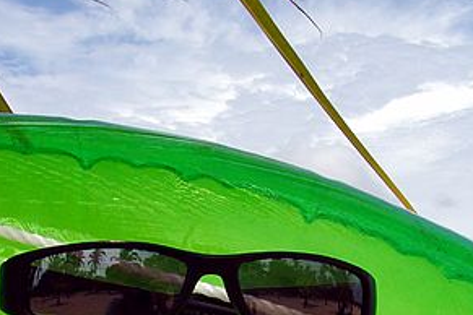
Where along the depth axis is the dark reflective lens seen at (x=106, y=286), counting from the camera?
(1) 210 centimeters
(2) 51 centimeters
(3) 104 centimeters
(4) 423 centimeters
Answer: 2
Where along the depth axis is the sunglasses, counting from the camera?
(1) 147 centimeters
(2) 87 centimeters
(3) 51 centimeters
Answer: 3
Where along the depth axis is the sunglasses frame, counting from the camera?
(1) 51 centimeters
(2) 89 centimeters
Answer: 1
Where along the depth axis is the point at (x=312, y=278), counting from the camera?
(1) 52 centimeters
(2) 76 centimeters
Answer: 1
